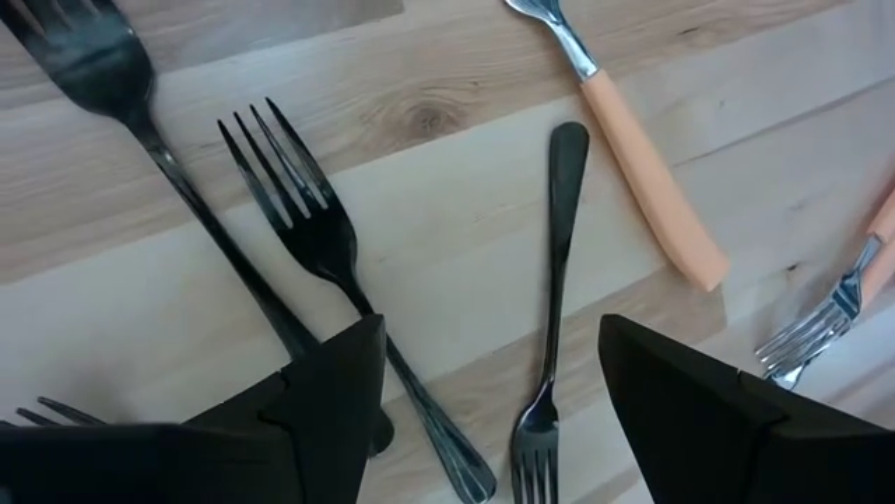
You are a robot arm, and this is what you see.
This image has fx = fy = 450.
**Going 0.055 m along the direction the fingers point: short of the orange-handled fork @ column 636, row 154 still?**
Yep

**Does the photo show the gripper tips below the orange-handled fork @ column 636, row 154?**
Yep

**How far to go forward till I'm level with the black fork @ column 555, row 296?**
0.075 m

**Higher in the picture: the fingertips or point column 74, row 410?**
The fingertips

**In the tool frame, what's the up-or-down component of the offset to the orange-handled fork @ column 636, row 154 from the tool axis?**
0.031 m up

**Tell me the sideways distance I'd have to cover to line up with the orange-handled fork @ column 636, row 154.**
0.066 m to the right

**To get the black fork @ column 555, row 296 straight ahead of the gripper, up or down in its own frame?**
Down

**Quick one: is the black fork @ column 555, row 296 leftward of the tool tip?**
Nope

